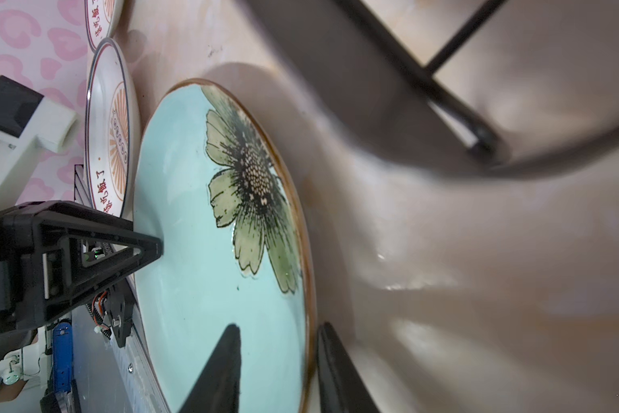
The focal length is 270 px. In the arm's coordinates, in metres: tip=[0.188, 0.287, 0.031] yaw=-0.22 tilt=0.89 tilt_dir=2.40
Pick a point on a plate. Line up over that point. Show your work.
Plate: pixel (217, 200)
Spot straight below the gripper: (301, 322)
Error right in the picture: about -0.072 m
Error up in the picture: about 0.036 m
Picture right, in the arm's axes = (cos(yaw), sin(yaw)) = (cos(-0.22), sin(-0.22)) = (0.976, -0.218)
Picture up, in the arm's axes = (-sin(yaw), cos(yaw)) = (0.218, 0.976)
Move = error right * picture right + error up * picture up = -0.072 * (0.976, -0.218) + 0.036 * (0.218, 0.976) = (-0.062, 0.051) m
Goal = tip + move = (0.188, 0.287) + (-0.062, 0.051) = (0.126, 0.338) m
Distance to move = sqrt((-0.062)^2 + 0.051^2) = 0.080 m
Lined up already (within 0.02 m)? 0.080 >= 0.02, so no
